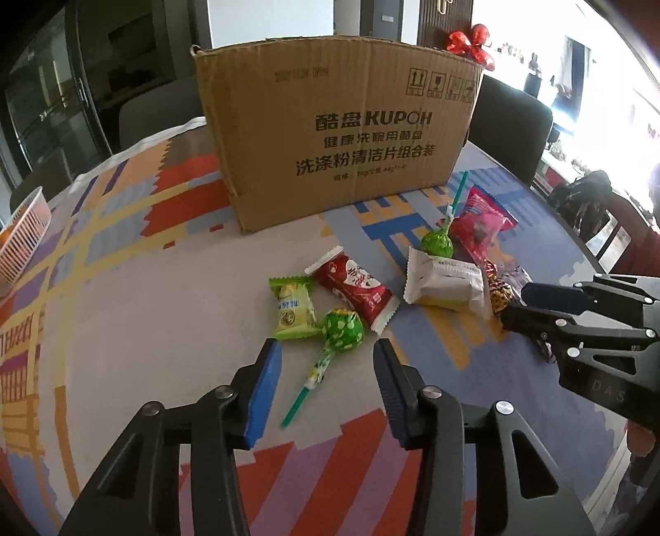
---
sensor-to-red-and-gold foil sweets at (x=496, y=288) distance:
15.8 centimeters
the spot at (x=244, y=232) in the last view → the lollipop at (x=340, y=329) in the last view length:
12.8 centimeters
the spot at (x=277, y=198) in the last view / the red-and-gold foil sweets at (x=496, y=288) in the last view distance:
18.1 centimeters
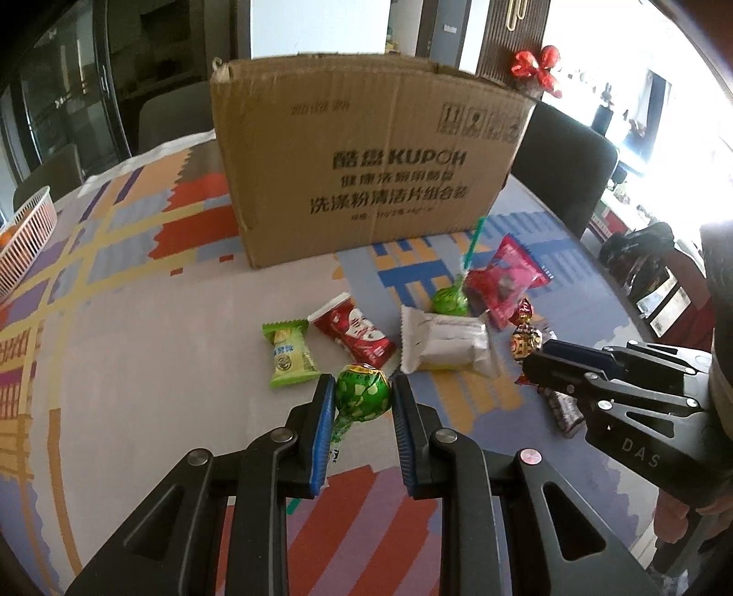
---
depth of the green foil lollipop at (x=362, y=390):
10.6 centimeters
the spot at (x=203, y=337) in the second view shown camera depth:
18.0 centimeters
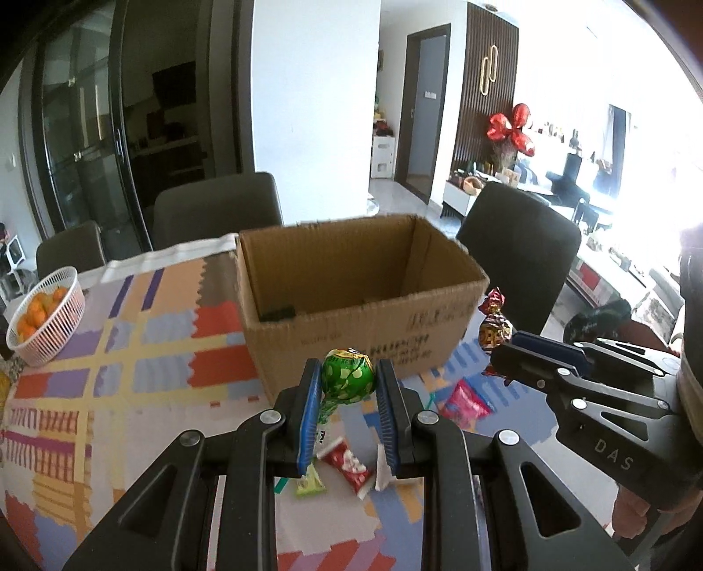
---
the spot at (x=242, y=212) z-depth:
67.2 centimeters
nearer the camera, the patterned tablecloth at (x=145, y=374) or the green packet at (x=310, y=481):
The green packet
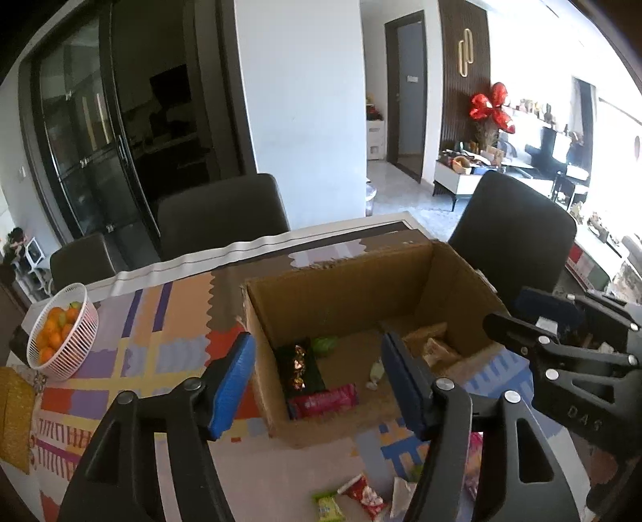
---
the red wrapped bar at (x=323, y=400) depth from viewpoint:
25.8 centimeters
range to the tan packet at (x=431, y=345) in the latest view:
27.2 centimeters
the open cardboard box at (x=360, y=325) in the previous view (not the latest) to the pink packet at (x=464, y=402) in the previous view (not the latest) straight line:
16.2 centimeters
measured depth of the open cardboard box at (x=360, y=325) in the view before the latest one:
21.7 centimeters
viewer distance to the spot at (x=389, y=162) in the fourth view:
325.8 centimeters
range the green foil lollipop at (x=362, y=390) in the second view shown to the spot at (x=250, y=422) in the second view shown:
8.9 centimeters
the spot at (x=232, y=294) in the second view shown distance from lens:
20.3 centimeters
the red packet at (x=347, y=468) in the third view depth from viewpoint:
22.5 centimeters
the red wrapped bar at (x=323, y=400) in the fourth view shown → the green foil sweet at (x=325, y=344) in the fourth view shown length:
8.5 centimeters
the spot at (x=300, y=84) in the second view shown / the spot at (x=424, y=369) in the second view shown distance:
18.4 centimeters
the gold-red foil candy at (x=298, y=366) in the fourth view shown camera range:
29.9 centimeters
